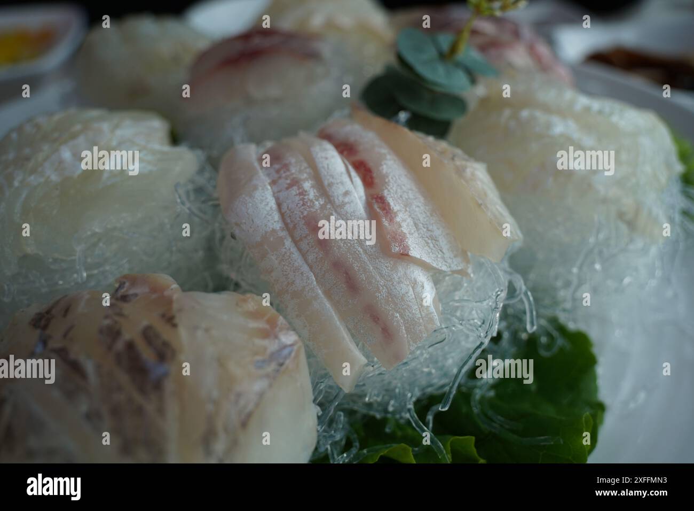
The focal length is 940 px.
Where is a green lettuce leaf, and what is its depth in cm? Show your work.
Position in the image: (506, 409)
Opposite edges: (354, 459), (596, 382)
Size in the image = √((596 − 354)² + (459 − 382)²) = 254 px
Actual size ≈ 7.1 cm
Depth = focal length × actual size / size in the image = 940 × 7.1 / 254 = 26.3 cm
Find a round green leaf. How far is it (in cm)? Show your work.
Position in the image: (425, 99)
Opposite edges: (386, 75), (462, 115)
Size in the image = √((462 − 386)² + (115 − 75)²) = 86 px
Actual size ≈ 2.7 cm
Depth = focal length × actual size / size in the image = 940 × 2.7 / 86 = 29.5 cm
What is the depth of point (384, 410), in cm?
25.9
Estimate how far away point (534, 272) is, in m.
0.284
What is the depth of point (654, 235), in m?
0.270
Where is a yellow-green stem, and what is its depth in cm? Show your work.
Position in the image: (462, 37)
Opposite edges: (449, 60), (476, 11)
Size in the image = √((476 − 449)² + (60 − 11)²) = 56 px
Actual size ≈ 1.7 cm
Depth = focal length × actual size / size in the image = 940 × 1.7 / 56 = 28.5 cm
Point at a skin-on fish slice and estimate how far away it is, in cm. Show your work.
Position in the image: (284, 263)
Opposite edges: (226, 157), (353, 386)
Size in the image = √((353 − 226)² + (386 − 157)²) = 262 px
Actual size ≈ 6.3 cm
Depth = focal length × actual size / size in the image = 940 × 6.3 / 262 = 22.6 cm
